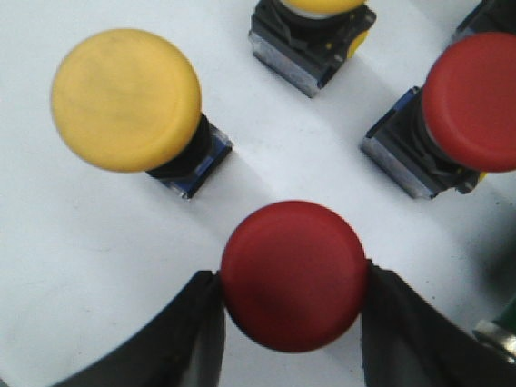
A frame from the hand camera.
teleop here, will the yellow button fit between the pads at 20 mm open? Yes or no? no
